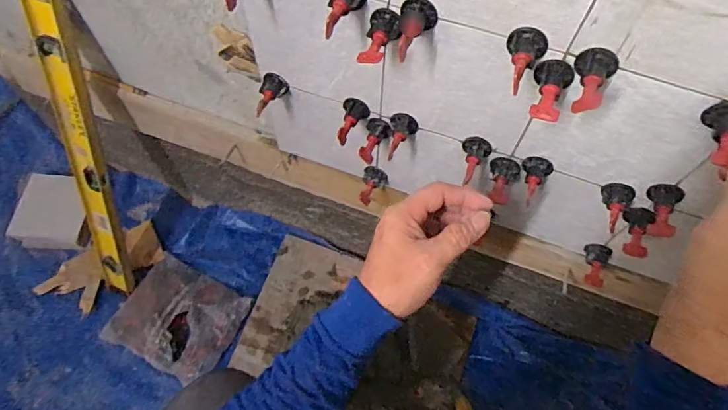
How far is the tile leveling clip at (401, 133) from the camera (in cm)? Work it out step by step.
Edge pixels: (393, 114), (391, 159)
True size ≈ 4.9 cm
Size in the image = √((393 − 391)² + (159 − 114)²) = 45 px
Focal length ≈ 470 px
Distance from the camera = focal length × true size ÷ size in the image = 470 × 4.9 ÷ 45 = 51.2 cm
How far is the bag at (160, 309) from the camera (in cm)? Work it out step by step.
Edge pixels: (132, 293), (228, 347)
True size ≈ 21.5 cm
Size in the image = √((228 − 132)² + (347 − 293)²) = 110 px
Distance from the camera = focal length × true size ÷ size in the image = 470 × 21.5 ÷ 110 = 91.9 cm
